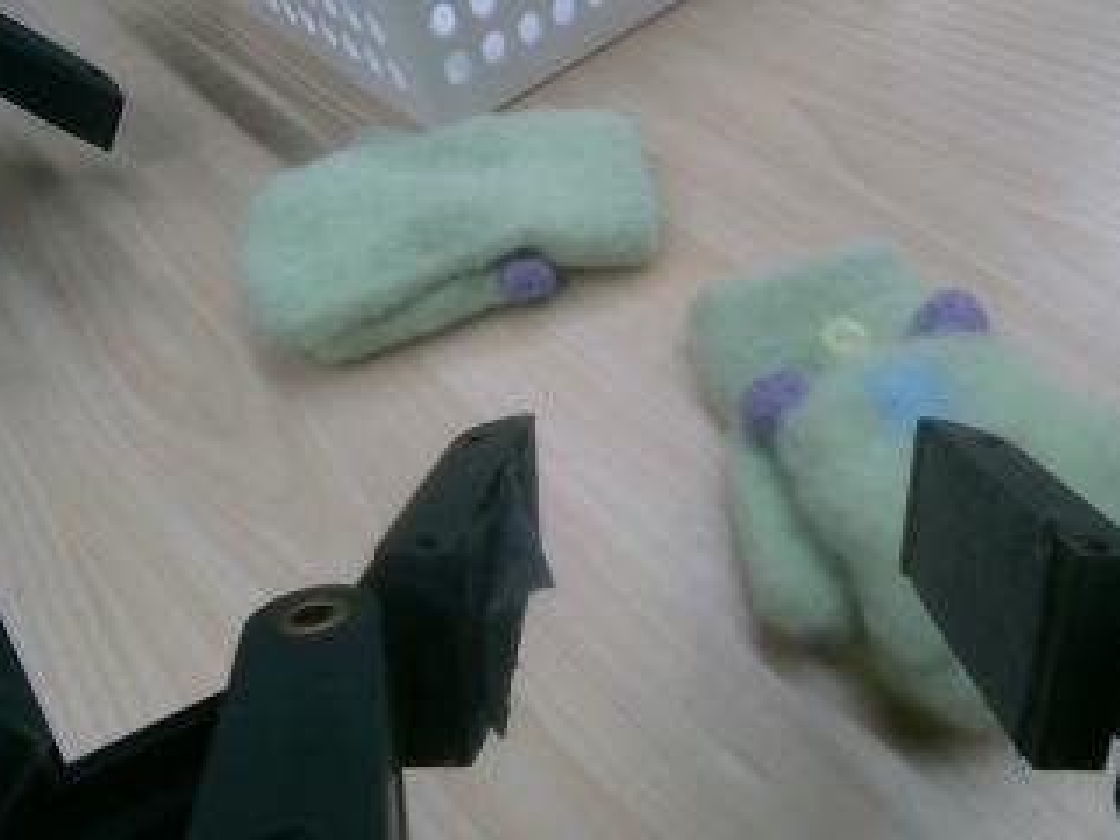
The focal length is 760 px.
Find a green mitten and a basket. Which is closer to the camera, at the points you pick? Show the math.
Green mitten: pixel (425, 229), depth ~ 19.7 cm
Basket: pixel (449, 57), depth ~ 23.8 cm
Compare the depths: 19.7 < 23.8
Answer: green mitten
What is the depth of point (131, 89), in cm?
30.4
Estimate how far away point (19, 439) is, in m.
0.20
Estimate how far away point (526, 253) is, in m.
0.20
